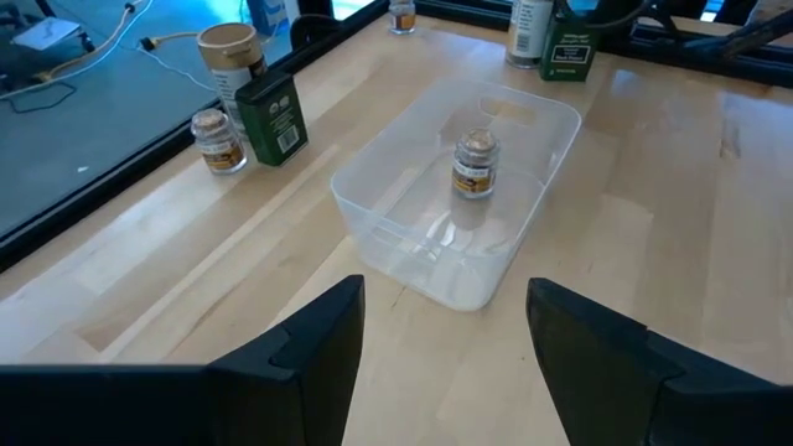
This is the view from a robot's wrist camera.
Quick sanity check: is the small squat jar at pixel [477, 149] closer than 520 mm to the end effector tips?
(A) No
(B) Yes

B

